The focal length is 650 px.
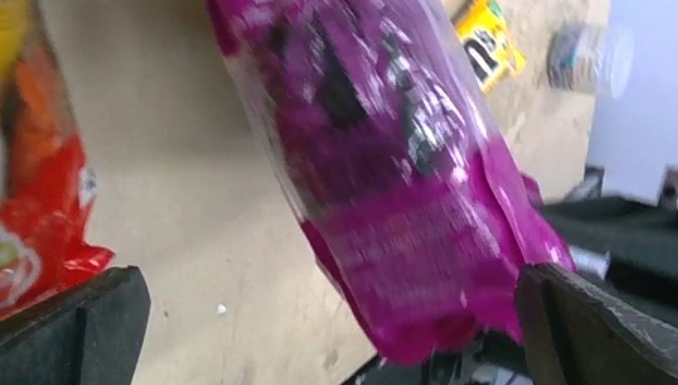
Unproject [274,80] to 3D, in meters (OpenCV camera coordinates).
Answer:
(-0.016, -0.028, 0.161)

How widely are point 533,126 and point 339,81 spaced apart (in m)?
0.423

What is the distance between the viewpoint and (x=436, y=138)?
6.14 inches

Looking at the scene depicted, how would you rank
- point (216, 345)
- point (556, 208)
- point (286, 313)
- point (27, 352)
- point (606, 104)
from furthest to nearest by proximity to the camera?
point (606, 104), point (286, 313), point (216, 345), point (556, 208), point (27, 352)

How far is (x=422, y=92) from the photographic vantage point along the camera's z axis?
15.6cm

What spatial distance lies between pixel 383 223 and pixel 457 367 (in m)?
0.374

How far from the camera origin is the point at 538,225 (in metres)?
0.169

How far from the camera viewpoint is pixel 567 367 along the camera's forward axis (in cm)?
11.8

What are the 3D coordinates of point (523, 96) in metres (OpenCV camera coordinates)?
(0.149, -0.077, 0.510)

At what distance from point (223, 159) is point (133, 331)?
0.429ft

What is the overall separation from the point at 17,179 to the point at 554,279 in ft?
0.360

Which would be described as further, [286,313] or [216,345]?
[286,313]

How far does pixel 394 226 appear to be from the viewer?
0.537 ft

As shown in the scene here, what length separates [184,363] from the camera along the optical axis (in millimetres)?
282

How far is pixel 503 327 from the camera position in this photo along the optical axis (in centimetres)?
16.9

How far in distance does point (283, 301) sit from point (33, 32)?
0.690ft

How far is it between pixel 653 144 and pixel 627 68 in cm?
19.1

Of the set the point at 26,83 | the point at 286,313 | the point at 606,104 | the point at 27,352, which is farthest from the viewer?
the point at 606,104

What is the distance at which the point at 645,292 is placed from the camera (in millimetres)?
193

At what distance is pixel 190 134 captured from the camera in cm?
25.0

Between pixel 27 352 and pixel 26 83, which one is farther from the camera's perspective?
pixel 26 83

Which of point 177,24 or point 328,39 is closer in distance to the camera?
point 328,39

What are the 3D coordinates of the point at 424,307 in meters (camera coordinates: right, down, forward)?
(0.023, 0.030, 0.170)
